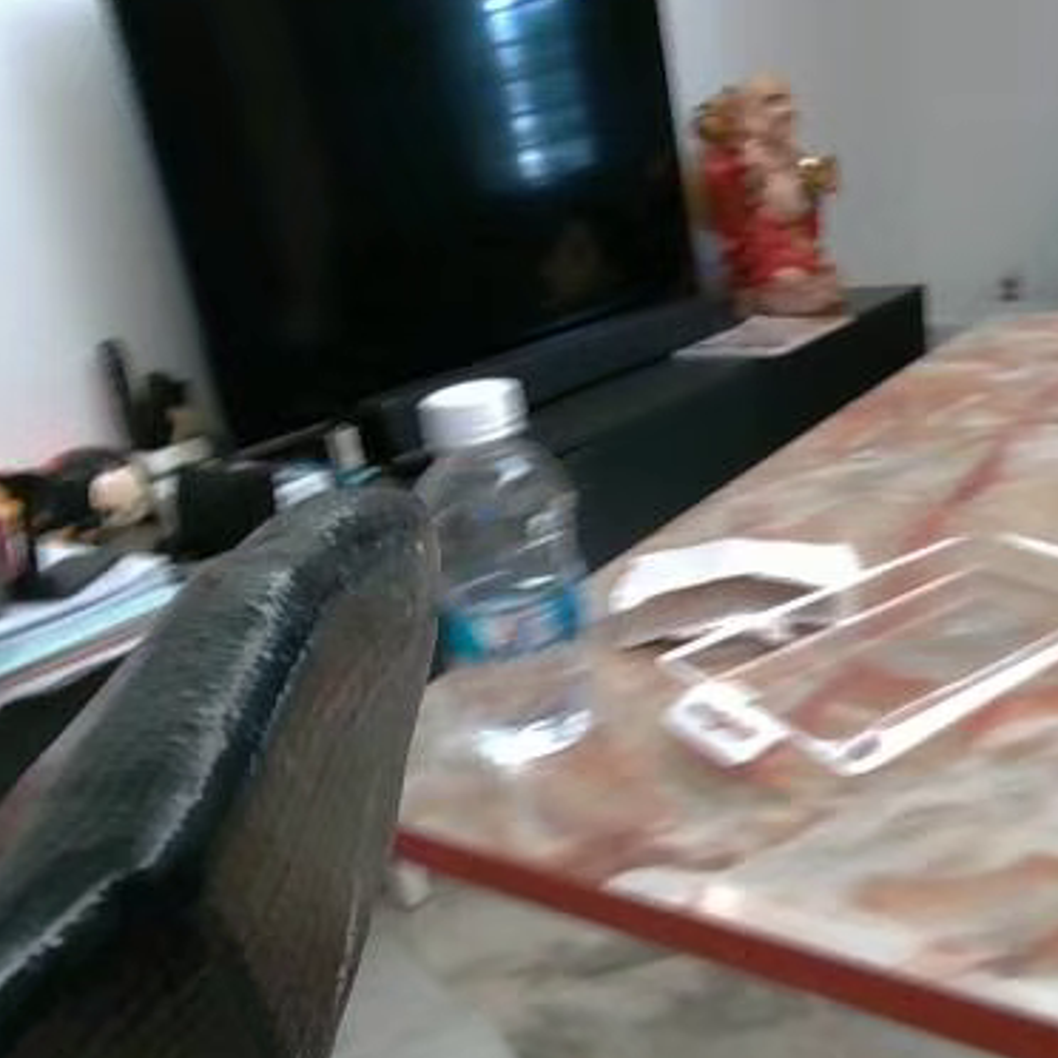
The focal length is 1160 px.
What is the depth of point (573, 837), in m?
0.365
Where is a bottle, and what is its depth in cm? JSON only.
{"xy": [501, 581], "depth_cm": 38.7}
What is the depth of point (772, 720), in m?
0.385
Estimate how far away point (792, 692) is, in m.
0.428
